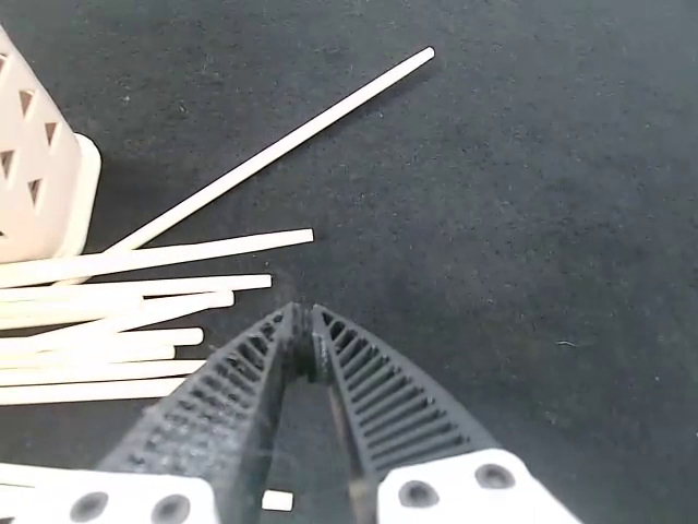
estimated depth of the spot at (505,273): 0.18 meters
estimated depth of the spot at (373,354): 0.11 meters
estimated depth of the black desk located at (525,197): 0.20 meters
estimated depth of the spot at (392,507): 0.07 meters
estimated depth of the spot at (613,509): 0.15 meters
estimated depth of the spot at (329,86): 0.23 meters
